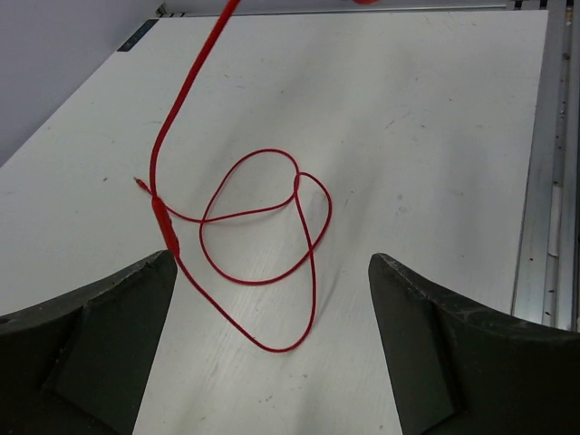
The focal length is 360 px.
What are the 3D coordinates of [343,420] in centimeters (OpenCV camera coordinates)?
(4.4, 14.9, 26.2)

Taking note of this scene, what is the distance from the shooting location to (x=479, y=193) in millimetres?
335

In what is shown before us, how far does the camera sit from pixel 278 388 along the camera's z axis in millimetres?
286

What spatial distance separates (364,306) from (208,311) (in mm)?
144

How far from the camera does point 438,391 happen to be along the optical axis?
0.273 feet

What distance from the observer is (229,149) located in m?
0.452

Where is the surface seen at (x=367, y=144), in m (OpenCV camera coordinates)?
(0.095, -0.086, 0.402)

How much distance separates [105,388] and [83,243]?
37.9 cm

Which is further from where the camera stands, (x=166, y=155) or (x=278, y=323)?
(x=166, y=155)

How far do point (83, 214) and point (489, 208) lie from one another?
1.516ft

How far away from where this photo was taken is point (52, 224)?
45.4 centimetres

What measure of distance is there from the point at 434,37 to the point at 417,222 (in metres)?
0.295

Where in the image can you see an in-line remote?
(166, 222)

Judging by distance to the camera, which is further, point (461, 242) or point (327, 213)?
point (327, 213)

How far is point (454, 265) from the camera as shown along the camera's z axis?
304 millimetres

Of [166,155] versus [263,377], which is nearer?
[263,377]

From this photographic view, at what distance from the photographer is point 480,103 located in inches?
15.52

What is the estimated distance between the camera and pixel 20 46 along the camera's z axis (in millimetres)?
549
